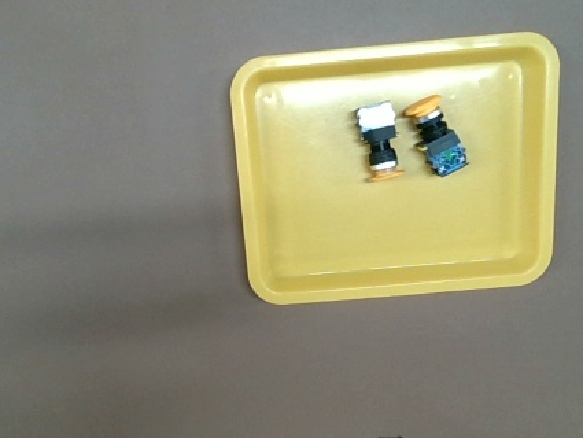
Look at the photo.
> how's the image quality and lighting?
it's a bit soft and grainy, with a bright glare near the top of the tray and a dim background.
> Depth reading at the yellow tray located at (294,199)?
Estimated at 60 cm.
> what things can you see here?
a yellow tray holding two push-button-like parts with orange caps, on a plain grayish-brown surface.
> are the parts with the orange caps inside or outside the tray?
inside
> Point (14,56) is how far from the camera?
Close to 56 cm.
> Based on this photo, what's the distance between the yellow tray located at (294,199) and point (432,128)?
They're about 16 cm apart.
